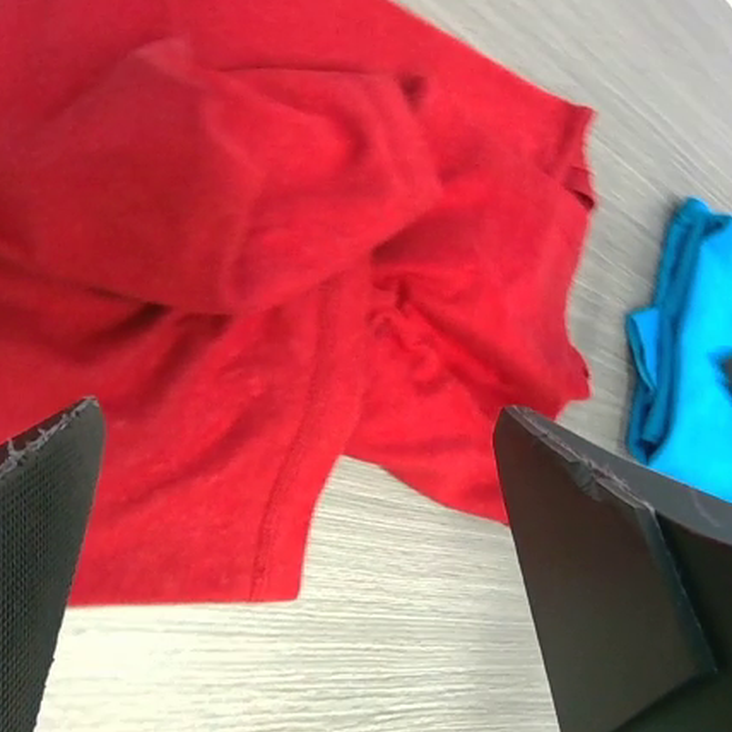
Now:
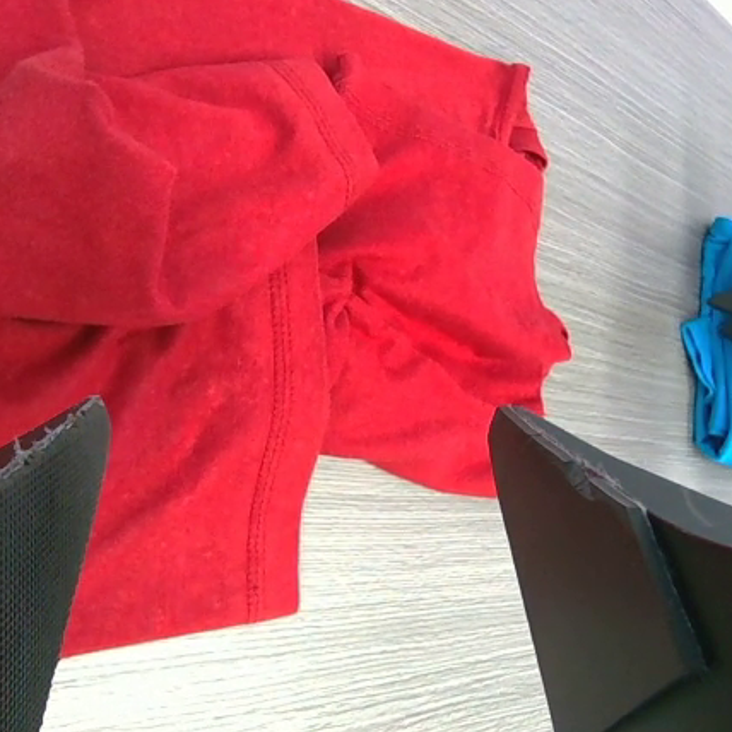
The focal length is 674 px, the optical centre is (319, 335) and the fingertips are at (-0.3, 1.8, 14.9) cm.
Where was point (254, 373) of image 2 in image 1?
[295, 369]
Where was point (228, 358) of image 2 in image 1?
[273, 352]
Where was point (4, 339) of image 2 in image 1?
[75, 306]
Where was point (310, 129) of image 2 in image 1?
[382, 145]
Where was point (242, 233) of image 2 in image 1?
[306, 236]
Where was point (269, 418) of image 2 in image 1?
[301, 413]
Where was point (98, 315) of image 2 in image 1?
[167, 296]
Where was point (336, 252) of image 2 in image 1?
[387, 265]
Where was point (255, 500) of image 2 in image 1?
[275, 488]
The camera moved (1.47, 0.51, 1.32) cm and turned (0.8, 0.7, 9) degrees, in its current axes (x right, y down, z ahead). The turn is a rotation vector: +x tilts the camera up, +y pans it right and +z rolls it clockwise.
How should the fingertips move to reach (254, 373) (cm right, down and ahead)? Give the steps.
Same point in image 1: (295, 369)
Lens distortion: small
Without the rotation = (295, 369) rotated by (-0.8, -0.7, -9) degrees = (293, 382)
Disparity in x = 293 − 254 = 39 px
Pixels from centre = 293 − 319 = -26 px
Depth = (focal length × move right − pixels from centre × move ahead) / disparity = (674 × 1.47 − (-26) × 1.32) / 39 = (990.78 − (-34.32)) / 39 = 1025.1 / 39 = 26.3 cm
Right of the camera = (x − centre x) × depth / focal length = (254 − 319) × 26.3 / 674 = -2.5 cm
Down from the camera = (y − centre y) × depth / focal length = (373 − 335) × 26.3 / 674 = 1.5 cm
Offset = (right, down, depth) − fingertips = (-2.5, 1.5, 26.3) − (-0.3, 1.8, 14.9) = (-2.2, -0.3, 11.4) cm
Between the fingers? no
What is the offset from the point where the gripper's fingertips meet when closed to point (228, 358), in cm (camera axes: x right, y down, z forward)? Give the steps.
Same point in image 1: (273, 352)
Lens distortion: small
Without the rotation = (273, 352) rotated by (-0.8, -0.7, -9) degrees = (269, 369)
Disparity in x = 269 − 228 = 41 px
Pixels from centre = 269 − 319 = -50 px
Depth = (focal length × move right − pixels from centre × move ahead) / disparity = (674 × 1.47 − (-50) × 1.32) / 41 = (990.78 − (-66)) / 41 = 1056.78 / 41 = 25.8 cm
Right of the camera = (x − centre x) × depth / focal length = (228 − 319) × 25.8 / 674 = -3.5 cm
Down from the camera = (y − centre y) × depth / focal length = (358 − 335) × 25.8 / 674 = 0.9 cm
Offset = (right, down, depth) − fingertips = (-3.5, 0.9, 25.8) − (-0.3, 1.8, 14.9) = (-3.2, -0.9, 10.9) cm
Between the fingers? no
